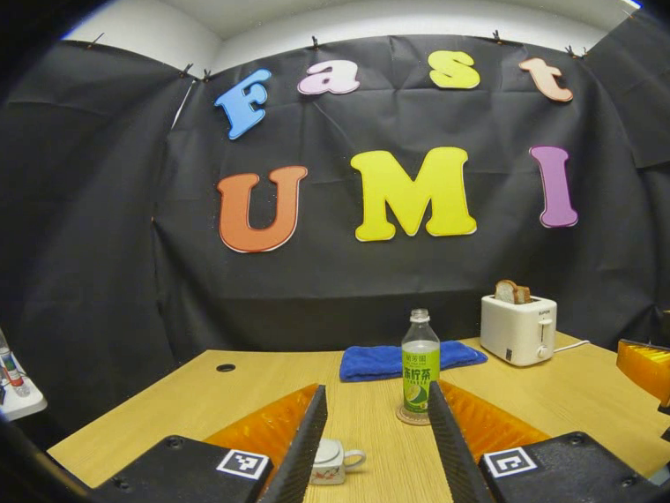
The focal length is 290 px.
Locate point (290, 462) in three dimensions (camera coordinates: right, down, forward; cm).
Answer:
(-1.9, 7.9, 6.8)

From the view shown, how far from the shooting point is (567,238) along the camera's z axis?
24.53 inches

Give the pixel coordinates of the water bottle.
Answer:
[420,363]

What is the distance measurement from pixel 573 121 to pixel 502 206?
1.626 ft

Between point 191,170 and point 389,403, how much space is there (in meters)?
1.045

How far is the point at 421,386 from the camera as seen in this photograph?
364 millimetres

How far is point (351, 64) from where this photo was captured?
2.954 feet

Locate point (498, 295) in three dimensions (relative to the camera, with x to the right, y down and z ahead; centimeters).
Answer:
(41.8, 12.4, 62.8)

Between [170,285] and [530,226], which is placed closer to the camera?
[530,226]

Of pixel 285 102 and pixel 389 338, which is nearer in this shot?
pixel 389 338

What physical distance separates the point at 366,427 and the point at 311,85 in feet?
3.941

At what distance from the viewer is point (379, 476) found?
24.5 cm

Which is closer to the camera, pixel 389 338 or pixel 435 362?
pixel 435 362

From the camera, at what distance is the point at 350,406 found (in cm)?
45.4

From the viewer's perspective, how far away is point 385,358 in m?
0.610

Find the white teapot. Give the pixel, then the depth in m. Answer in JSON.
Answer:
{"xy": [333, 461], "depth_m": 0.227}

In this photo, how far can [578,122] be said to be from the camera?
591mm

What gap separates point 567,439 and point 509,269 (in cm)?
77.3

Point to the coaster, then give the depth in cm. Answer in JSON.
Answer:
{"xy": [411, 416], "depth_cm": 37.8}

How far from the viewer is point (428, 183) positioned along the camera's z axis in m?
0.767
